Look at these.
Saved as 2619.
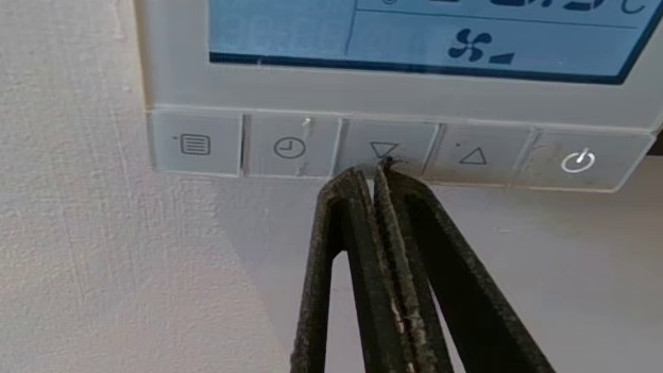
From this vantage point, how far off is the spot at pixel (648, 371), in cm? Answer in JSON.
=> {"estimate_cm": 22.2}
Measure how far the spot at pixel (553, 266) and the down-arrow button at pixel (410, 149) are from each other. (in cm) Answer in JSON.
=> {"estimate_cm": 7.9}
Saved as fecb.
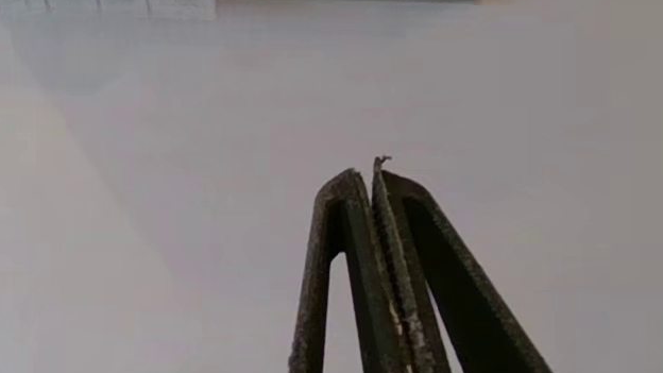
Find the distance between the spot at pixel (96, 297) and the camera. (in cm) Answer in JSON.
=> {"estimate_cm": 32.3}
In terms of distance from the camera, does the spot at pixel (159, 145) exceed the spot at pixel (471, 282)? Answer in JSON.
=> {"estimate": true}
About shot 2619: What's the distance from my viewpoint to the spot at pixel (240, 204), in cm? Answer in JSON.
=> {"estimate_cm": 15.1}
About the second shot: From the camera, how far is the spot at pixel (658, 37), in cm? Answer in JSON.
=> {"estimate_cm": 25.3}
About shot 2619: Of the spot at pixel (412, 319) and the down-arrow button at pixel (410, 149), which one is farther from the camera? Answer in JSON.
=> {"estimate": "down-arrow button at pixel (410, 149)"}
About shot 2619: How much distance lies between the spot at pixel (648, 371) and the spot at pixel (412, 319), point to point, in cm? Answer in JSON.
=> {"estimate_cm": 16.3}
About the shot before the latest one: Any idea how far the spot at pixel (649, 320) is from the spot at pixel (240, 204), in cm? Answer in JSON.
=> {"estimate_cm": 12.6}
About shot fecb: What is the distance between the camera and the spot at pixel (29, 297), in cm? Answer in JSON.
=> {"estimate_cm": 31.8}
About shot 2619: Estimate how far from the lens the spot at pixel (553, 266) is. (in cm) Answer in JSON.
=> {"estimate_cm": 17.6}
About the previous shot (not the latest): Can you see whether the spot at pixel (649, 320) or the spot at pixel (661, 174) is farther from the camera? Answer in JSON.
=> {"estimate": "spot at pixel (649, 320)"}
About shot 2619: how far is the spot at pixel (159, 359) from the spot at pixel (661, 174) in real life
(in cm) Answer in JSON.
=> {"estimate_cm": 13.7}
